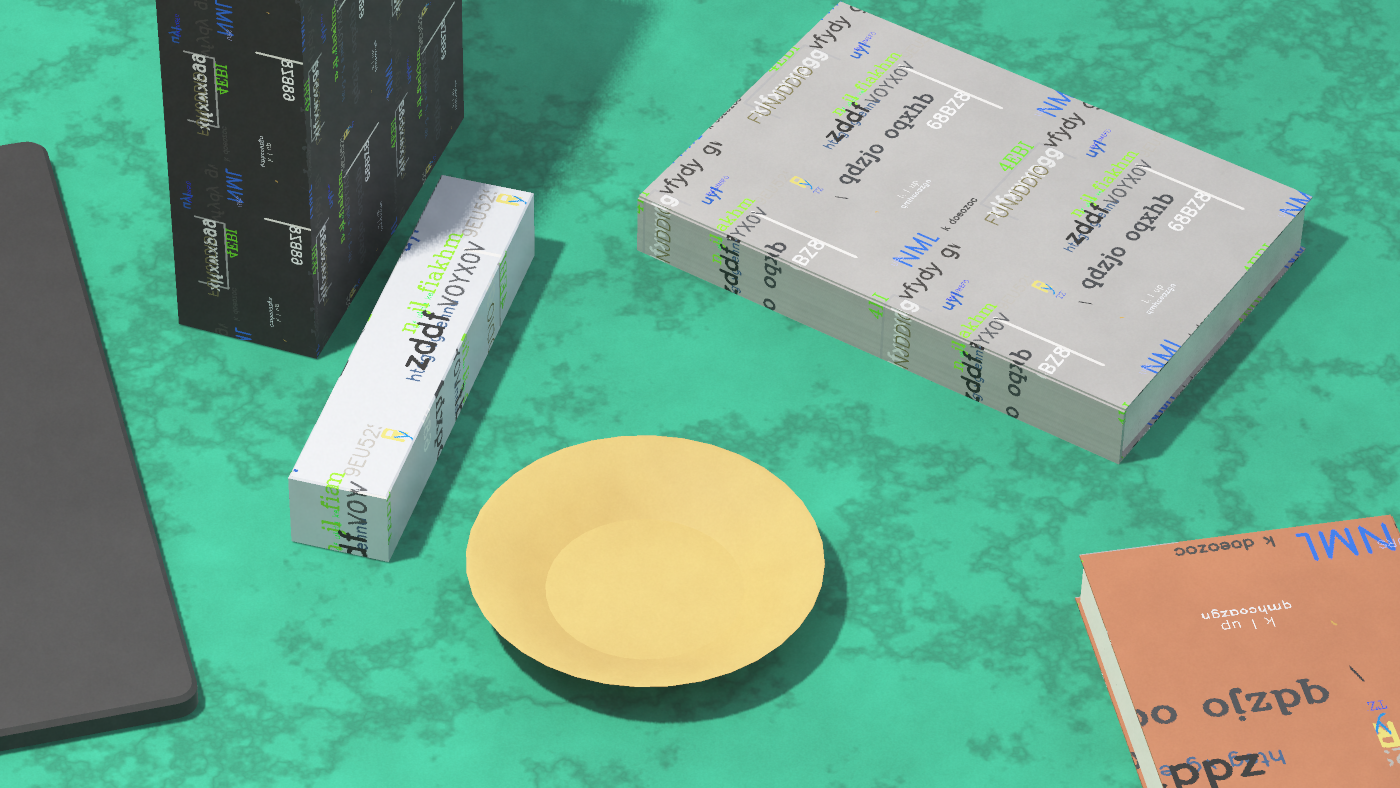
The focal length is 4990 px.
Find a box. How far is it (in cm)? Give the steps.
Location: (412, 369)
Endpoints: (358, 341), (468, 393)
Size in the image = sqrt((468 - 358)^2 + (393 - 341)^2) = 122 px
Real size ≈ 5.2 cm
Depth = focal length * real size / size in the image = 4990 * 5.2 / 122 = 212.7 cm
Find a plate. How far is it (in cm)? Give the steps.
Location: (645, 561)
Endpoints: (466, 561), (823, 561)
Size in the image = 823 - 466 = 357 px
Real size ≈ 14.1 cm
Depth = focal length * real size / size in the image = 4990 * 14.1 / 357 = 197.1 cm
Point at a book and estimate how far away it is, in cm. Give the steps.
Location: (975, 229)
Endpoints: (725, 112), (1229, 336)
Size in the image = sqrt((1229 - 725)^2 + (336 - 112)^2) = 552 px
Real size ≈ 24.1 cm
Depth = focal length * real size / size in the image = 4990 * 24.1 / 552 = 217.9 cm
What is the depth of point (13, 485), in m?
2.006
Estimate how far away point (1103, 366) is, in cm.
204.3
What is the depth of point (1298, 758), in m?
1.890
